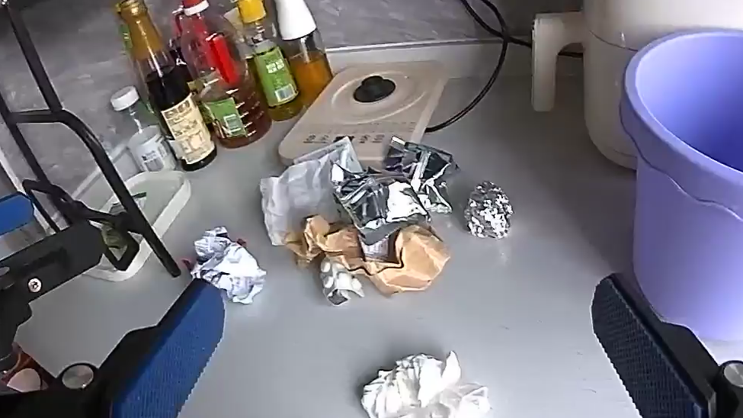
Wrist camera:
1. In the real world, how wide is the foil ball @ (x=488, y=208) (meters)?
0.040 m
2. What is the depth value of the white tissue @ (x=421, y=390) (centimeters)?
28.1 cm
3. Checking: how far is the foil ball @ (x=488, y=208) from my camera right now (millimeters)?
384 mm
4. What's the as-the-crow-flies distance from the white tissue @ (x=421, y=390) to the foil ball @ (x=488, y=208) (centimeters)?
16.2 cm
